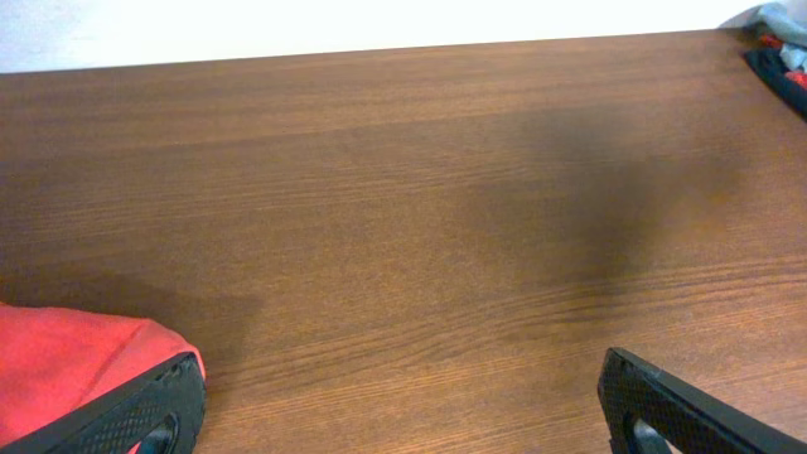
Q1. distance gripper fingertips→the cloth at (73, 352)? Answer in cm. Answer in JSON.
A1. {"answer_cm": 28.7}

